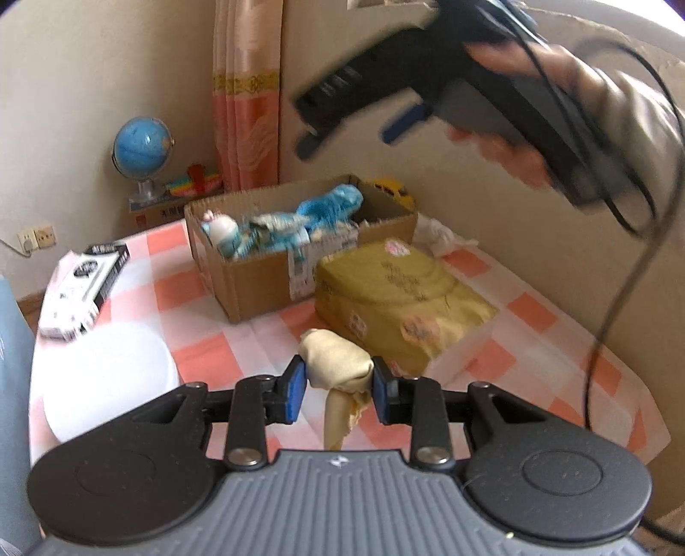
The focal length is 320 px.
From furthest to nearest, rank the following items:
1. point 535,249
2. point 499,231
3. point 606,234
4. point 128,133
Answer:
point 128,133, point 499,231, point 535,249, point 606,234

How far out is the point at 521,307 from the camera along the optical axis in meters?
0.33

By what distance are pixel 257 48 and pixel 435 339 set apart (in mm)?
817

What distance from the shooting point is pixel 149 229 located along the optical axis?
0.89m

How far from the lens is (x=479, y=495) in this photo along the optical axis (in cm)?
4.5

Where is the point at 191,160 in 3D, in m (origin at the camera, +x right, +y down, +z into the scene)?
(-0.568, -0.492, 1.072)

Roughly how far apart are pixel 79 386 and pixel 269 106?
0.84m

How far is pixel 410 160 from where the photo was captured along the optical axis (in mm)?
498

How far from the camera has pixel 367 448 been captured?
0.658 ft

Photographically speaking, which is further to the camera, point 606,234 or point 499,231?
point 499,231

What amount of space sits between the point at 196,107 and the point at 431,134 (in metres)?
0.95

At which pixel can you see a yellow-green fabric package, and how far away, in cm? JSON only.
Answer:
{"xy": [394, 295], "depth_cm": 23.7}

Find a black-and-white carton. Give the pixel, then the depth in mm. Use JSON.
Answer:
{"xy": [86, 287], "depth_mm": 273}

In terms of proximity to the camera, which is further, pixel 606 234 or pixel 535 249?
pixel 535 249

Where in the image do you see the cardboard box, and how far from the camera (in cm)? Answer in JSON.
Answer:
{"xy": [253, 282], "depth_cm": 26.1}

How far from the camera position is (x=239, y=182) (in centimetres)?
84.6

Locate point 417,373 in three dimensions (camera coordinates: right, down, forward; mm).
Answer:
(53, 57, 203)

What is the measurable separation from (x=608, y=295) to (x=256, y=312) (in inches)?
15.82

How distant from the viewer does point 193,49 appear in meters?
0.81

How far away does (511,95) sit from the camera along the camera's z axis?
0.12m
